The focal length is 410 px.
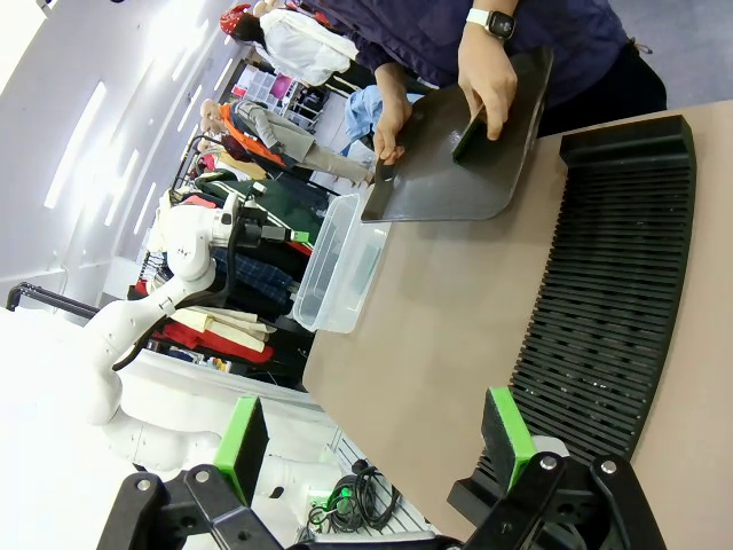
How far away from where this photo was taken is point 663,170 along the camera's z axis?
1.150 ft

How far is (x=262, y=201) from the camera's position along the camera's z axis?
6.403 feet

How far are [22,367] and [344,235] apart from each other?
1767 mm

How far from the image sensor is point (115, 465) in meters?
1.604

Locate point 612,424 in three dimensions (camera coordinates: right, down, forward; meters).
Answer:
(0.232, 0.133, 0.328)

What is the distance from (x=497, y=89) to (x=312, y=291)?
69.0 cm

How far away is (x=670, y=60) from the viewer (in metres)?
1.213

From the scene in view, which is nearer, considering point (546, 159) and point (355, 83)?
point (546, 159)

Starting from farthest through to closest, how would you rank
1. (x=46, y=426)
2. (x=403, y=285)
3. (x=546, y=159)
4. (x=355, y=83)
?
(x=355, y=83) → (x=46, y=426) → (x=403, y=285) → (x=546, y=159)

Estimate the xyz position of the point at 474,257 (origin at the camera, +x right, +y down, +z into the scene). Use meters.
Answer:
(0.171, -0.042, 0.644)

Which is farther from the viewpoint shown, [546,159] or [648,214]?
[546,159]

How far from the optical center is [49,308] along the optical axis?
3.237 m

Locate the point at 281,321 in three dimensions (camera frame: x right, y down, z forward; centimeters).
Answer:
(-48.5, 21.1, 228.1)

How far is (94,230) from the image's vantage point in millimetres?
4253

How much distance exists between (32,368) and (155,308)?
1.322 metres

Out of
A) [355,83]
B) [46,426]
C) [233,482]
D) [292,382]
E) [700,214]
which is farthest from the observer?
[292,382]

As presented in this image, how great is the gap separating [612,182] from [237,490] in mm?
482

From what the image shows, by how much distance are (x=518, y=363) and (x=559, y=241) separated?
158 mm

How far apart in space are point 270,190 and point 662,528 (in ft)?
6.609

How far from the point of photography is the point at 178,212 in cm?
86.6

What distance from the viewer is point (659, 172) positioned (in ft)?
1.166

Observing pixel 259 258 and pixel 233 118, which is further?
pixel 233 118

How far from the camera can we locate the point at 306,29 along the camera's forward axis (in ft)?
6.928
